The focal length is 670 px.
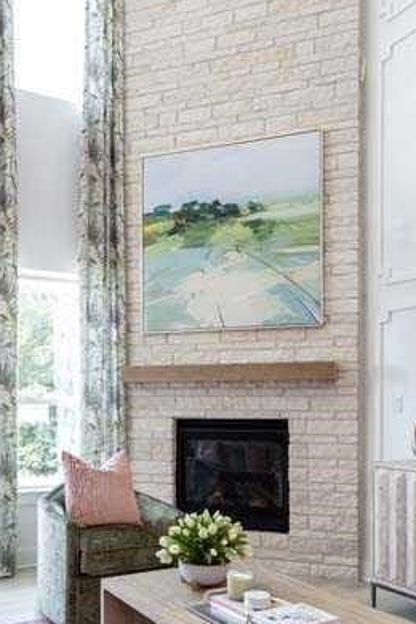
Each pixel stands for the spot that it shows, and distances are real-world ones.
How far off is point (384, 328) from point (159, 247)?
5.87ft

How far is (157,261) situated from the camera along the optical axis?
16.9ft

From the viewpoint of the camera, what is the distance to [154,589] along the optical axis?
2451mm

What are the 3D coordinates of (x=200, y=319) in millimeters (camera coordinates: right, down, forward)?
(-60, 73, 4968)

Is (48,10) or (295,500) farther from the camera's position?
(48,10)

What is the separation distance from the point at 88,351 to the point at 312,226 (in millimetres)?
1850

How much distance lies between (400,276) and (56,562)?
2708 mm

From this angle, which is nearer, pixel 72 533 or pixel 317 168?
pixel 72 533

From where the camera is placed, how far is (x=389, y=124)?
4.56 meters

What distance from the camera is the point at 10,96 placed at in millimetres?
4796

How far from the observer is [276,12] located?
198 inches

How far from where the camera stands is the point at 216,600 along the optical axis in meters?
2.17

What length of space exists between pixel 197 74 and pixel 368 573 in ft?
12.2

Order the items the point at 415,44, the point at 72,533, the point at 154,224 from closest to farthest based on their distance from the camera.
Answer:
the point at 72,533 → the point at 415,44 → the point at 154,224

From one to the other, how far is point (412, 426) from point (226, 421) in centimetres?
132

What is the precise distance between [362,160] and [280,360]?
143cm

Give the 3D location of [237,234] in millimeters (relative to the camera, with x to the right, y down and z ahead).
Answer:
(202, -530, 4945)

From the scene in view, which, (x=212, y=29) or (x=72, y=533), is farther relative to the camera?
(x=212, y=29)

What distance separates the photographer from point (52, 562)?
325 cm

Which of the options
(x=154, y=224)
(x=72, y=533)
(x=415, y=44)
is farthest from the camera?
(x=154, y=224)

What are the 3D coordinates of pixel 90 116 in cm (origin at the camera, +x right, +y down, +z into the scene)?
(-91, -145, 528)

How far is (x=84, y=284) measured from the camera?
5.05 metres

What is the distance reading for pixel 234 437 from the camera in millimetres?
4819
